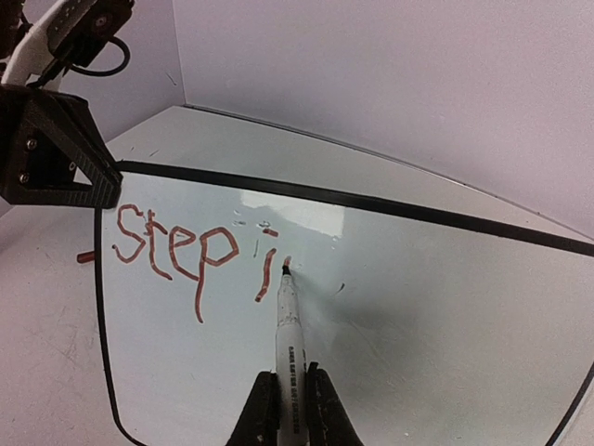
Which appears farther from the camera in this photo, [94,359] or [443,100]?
[443,100]

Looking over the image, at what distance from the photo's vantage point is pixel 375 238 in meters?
0.13

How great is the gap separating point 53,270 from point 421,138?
60.4 centimetres

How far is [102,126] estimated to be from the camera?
59.2 cm

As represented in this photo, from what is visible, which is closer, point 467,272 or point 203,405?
point 467,272

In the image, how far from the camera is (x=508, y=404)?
0.13 m

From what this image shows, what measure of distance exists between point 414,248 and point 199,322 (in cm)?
10.8

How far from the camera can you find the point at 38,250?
364 millimetres

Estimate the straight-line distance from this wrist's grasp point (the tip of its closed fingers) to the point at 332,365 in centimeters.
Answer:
5.3

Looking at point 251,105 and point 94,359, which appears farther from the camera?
point 251,105

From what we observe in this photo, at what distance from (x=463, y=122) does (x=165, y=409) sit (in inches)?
21.12

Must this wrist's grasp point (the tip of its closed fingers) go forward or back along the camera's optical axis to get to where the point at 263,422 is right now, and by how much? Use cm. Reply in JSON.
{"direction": "back", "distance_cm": 3.1}

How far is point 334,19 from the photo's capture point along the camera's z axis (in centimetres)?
45.7

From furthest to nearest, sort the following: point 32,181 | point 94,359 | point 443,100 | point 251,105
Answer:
point 251,105, point 443,100, point 94,359, point 32,181

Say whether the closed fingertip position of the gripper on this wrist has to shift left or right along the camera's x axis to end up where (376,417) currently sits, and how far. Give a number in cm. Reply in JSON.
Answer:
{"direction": "right", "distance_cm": 4.3}

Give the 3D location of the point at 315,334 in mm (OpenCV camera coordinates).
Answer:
(12, 51, 140)

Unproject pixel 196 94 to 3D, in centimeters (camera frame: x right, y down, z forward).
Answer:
(-23.6, -32.7, 74.2)

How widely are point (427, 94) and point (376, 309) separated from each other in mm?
447

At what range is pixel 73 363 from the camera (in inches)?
9.93

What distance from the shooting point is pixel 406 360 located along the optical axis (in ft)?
0.44

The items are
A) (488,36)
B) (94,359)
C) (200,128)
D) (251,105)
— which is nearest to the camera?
(94,359)

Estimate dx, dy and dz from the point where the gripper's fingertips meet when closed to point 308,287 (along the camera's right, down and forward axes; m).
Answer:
(0.006, -0.024, 0.043)

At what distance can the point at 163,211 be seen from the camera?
0.14 m

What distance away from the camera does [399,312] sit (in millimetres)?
131

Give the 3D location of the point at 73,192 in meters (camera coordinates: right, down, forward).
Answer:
(-0.116, -0.017, 0.144)

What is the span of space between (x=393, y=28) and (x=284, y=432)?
524 millimetres

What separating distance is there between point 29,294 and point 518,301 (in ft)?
1.58
